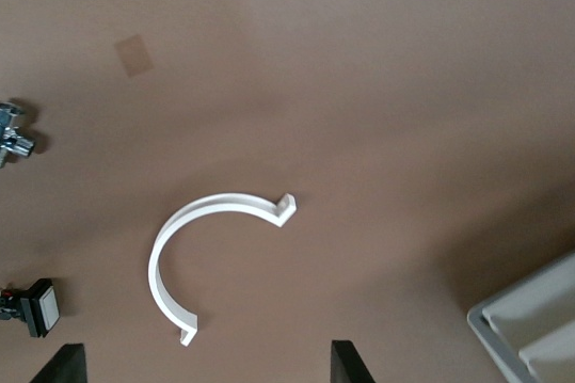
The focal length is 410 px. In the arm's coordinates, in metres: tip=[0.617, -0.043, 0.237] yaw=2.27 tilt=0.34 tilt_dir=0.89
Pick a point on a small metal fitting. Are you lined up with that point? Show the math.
Small metal fitting: at (3, 136)
Where the gripper would land: (206, 154)
Gap right in the picture ≈ -0.171 m
Gap up in the picture ≈ 0.030 m
Picture right, in the arm's axes = (cos(yaw), sin(yaw)) = (cos(2.27), sin(2.27)) = (-0.644, 0.765)
Picture up, in the arm's axes = (-sin(yaw), cos(yaw)) = (-0.765, -0.644)
Move = gap right × picture right + gap up × picture up = -0.171 × (-0.644, 0.765) + 0.030 × (-0.765, -0.644) = (0.087, -0.150) m
Goal = tip + move = (0.617, -0.043) + (0.087, -0.150) = (0.704, -0.193) m
Length of the move = √(0.087² + (-0.150)²) = 0.173 m
Lined up (within 0.02 m)? 0.173 ≥ 0.02, so no
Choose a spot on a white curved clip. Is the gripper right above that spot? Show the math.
White curved clip: at (154, 270)
Where the gripper would land: (206, 154)
Gap right in the picture ≈ -0.058 m
Gap up in the picture ≈ -0.112 m
Picture right, in the arm's axes = (cos(yaw), sin(yaw)) = (cos(2.27), sin(2.27)) = (-0.644, 0.765)
Picture up, in the arm's axes = (-sin(yaw), cos(yaw)) = (-0.765, -0.644)
Move = gap right × picture right + gap up × picture up = -0.058 × (-0.644, 0.765) + (-0.112) × (-0.765, -0.644) = (0.123, 0.028) m
Goal = tip + move = (0.617, -0.043) + (0.123, 0.028) = (0.740, -0.015) m
Length of the move = √(0.123² + 0.028²) = 0.126 m
Lined up (within 0.02 m)? 0.126 ≥ 0.02, so no
